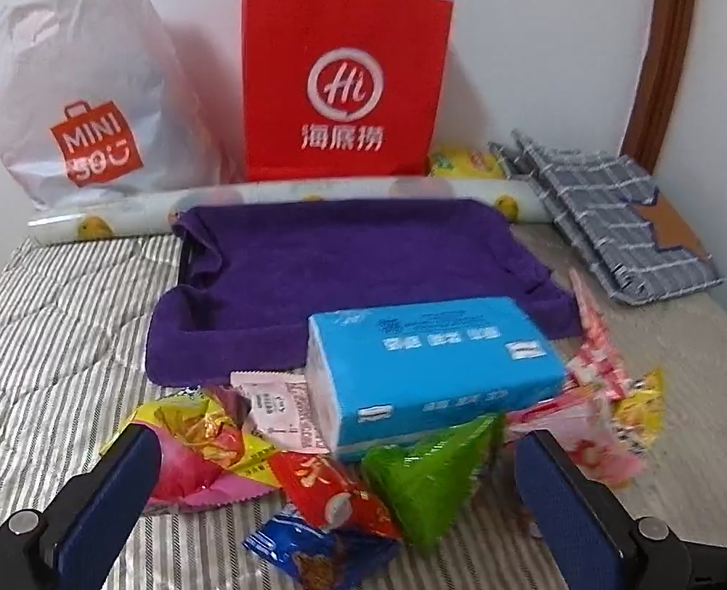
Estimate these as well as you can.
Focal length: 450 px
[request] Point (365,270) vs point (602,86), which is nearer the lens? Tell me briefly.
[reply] Between point (365,270) and point (602,86), the one closer to the camera is point (365,270).
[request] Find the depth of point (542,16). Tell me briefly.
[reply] Point (542,16) lies at roughly 54.7 cm from the camera.
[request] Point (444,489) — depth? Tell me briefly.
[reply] From where the picture was taken, point (444,489) is about 21.4 cm away.
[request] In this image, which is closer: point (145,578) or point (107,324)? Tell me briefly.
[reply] Of point (145,578) and point (107,324), the camera is closer to point (145,578).
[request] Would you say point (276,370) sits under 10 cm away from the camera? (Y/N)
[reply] N
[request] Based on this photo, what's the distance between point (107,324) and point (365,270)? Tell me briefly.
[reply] The direct distance between point (107,324) and point (365,270) works out to 24.7 cm.
